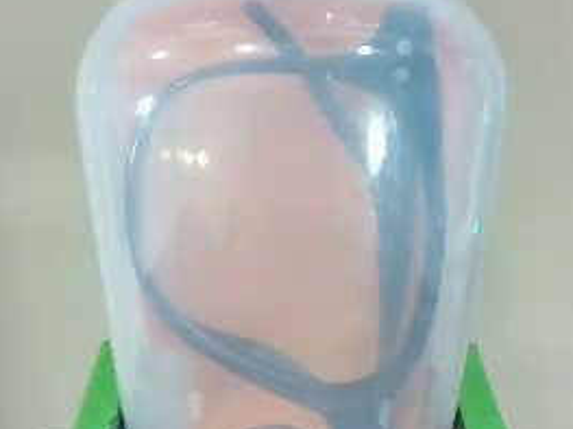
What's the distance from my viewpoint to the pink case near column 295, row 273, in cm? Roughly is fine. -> Approximately 12 cm
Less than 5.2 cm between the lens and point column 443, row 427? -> No
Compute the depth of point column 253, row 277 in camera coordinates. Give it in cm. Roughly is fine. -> Approximately 12 cm
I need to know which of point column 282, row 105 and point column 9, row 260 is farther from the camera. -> Point column 9, row 260
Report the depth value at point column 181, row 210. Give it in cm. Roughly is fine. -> Approximately 11 cm
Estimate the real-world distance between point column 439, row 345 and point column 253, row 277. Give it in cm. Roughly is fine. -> Approximately 3 cm
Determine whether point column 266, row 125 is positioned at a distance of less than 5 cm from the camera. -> No
